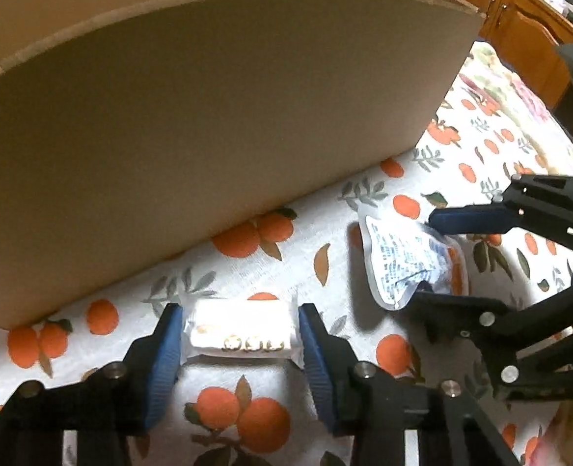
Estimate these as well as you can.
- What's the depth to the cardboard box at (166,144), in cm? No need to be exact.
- 8 centimeters
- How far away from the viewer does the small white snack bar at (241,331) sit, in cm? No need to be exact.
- 11 centimeters
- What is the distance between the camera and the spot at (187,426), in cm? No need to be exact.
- 11 centimeters
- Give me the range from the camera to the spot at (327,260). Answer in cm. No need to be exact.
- 16 centimeters
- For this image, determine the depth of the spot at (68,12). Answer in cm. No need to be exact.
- 16 centimeters
